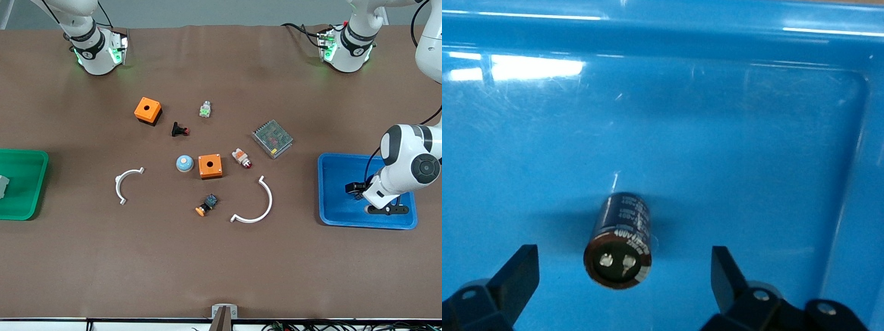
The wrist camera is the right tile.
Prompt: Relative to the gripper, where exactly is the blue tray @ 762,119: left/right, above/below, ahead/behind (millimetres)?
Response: 76 right, then 80 up, then 4 forward

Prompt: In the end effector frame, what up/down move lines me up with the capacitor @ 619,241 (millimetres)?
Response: 26 up

